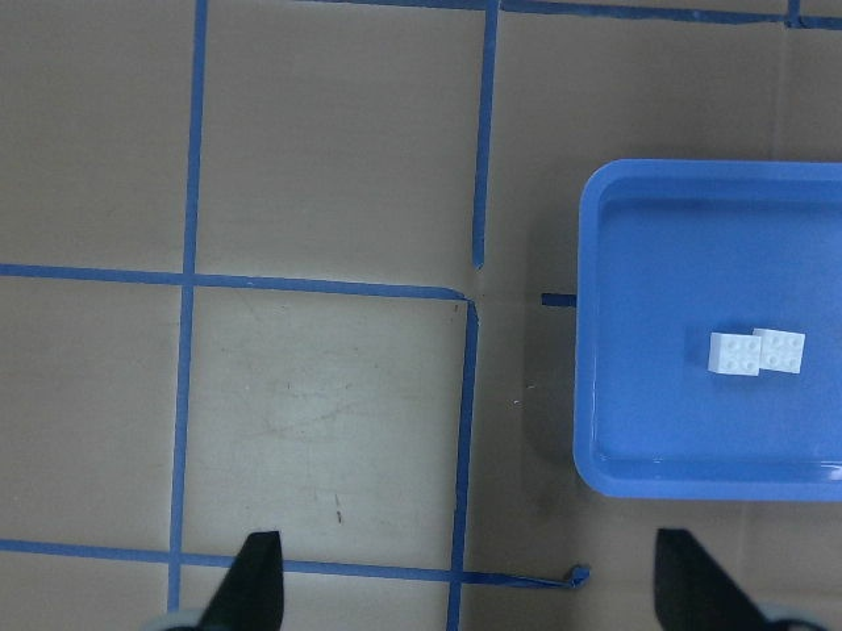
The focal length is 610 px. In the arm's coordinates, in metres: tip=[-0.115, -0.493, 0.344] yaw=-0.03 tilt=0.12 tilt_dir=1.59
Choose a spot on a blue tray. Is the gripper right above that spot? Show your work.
Blue tray: at (697, 249)
Where the gripper would land: (446, 388)
Gap right in the image ≈ 0.211 m
Gap up in the image ≈ 0.114 m
Image right, in the arm's axes = (cos(yaw), sin(yaw)) = (cos(-0.03), sin(-0.03)) = (1.000, -0.030)
Image up, in the arm's axes = (-sin(yaw), cos(yaw)) = (0.030, 1.000)
Move = gap right × image right + gap up × image up = 0.211 × (1.000, -0.030) + 0.114 × (0.030, 1.000) = (0.214, 0.108) m
New position = tip + move = (-0.115, -0.493) + (0.214, 0.108) = (0.099, -0.385) m
Distance to move = √(0.214² + 0.108²) = 0.240 m
Lined up (within 0.02 m)? 0.240 ≥ 0.02, so no
